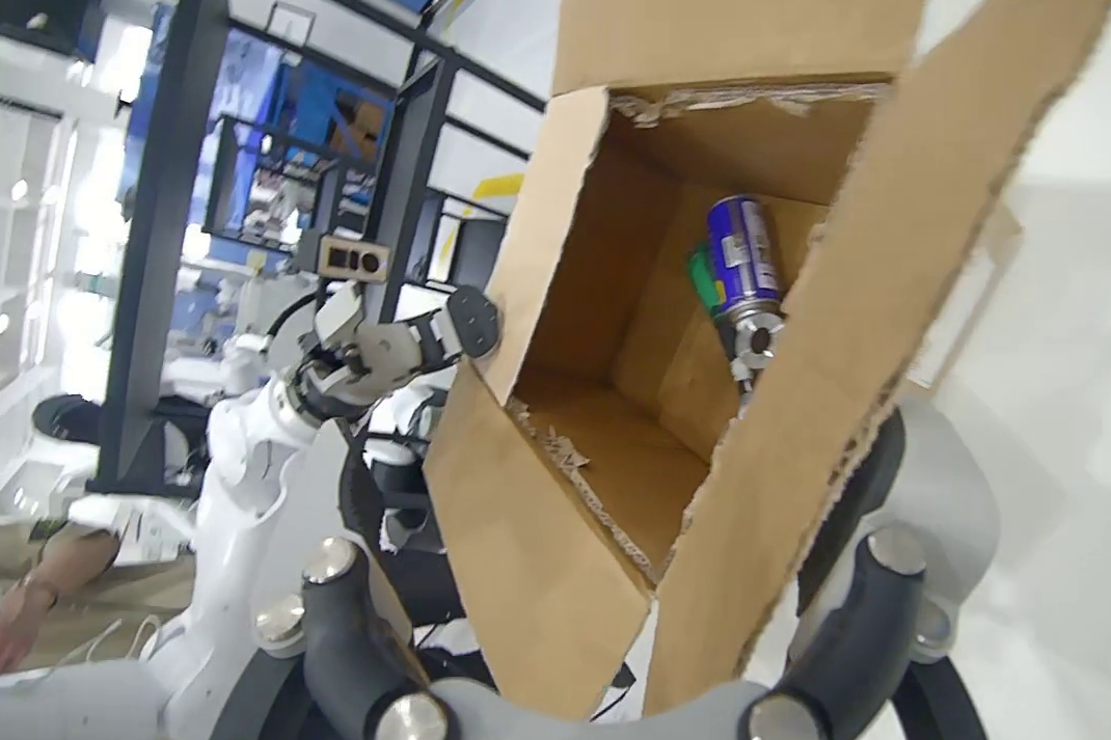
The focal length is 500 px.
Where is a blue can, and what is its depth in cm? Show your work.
Pixel: (740, 238)
Edges: (711, 261), (771, 252)
Apparent size = sqrt((771 - 711)^2 + (261 - 252)^2) = 61 px
Physical size ≈ 4.6 cm
Distance = focal length * physical size / apparent size = 500 * 4.6 / 61 = 37.7 cm
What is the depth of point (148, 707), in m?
0.45
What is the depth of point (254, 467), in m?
0.41
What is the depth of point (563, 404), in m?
0.44
